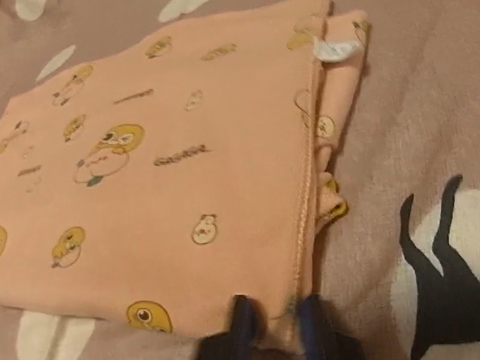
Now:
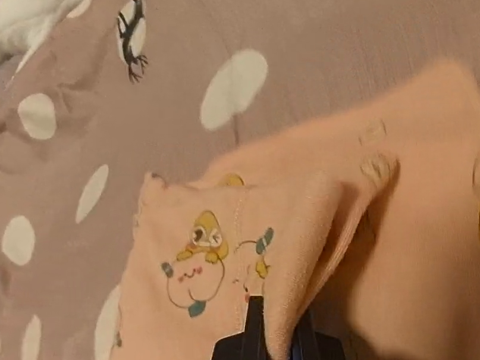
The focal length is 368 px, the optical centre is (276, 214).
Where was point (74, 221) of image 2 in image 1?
[30, 87]
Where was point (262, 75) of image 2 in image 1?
out of view
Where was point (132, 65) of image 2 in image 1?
out of view
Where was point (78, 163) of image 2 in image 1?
[50, 44]
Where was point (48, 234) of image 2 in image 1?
[5, 94]
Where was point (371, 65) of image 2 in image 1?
out of view
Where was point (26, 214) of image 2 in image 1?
out of view
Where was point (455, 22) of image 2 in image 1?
out of view
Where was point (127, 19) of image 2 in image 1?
out of view
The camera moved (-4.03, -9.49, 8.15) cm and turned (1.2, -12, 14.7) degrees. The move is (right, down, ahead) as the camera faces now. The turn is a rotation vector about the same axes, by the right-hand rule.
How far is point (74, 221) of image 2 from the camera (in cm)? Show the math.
Match in image 1: (30, 87)
Lens distortion: too large to triangulate
Depth by eye ≈ 35.9 cm
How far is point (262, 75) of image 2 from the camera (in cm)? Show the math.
Match in image 1: out of view, so can't triangulate
Depth by eye ≈ 24.1 cm
